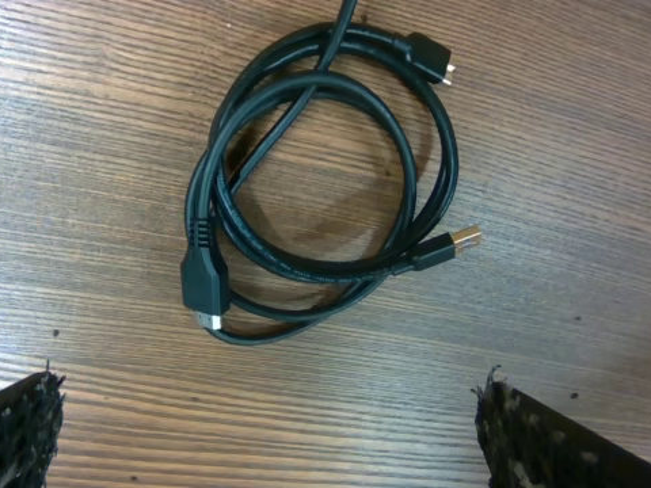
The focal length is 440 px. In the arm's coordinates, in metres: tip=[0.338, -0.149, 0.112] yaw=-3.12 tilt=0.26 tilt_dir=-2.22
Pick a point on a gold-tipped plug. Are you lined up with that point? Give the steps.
Gold-tipped plug: pixel (467, 237)
Spot straight below the gripper: (232, 251)
Error right in the image: about 0.097 m
Error up in the image: about 0.013 m
Image right, in the arm's axes = (cos(yaw), sin(yaw)) = (cos(-3.12), sin(-3.12)) = (-1.000, -0.022)
Image up, in the arm's axes = (-sin(yaw), cos(yaw)) = (0.022, -1.000)
Move = error right * image right + error up * image up = 0.097 * (-1.000, -0.022) + 0.013 * (0.022, -1.000) = (-0.097, -0.015) m
New position = tip + move = (0.338, -0.149) + (-0.097, -0.015) = (0.241, -0.164) m
Length of the move = sqrt((-0.097)^2 + (-0.015)^2) = 0.098 m
Lined up (within 0.02 m)? 0.098 >= 0.02, so no
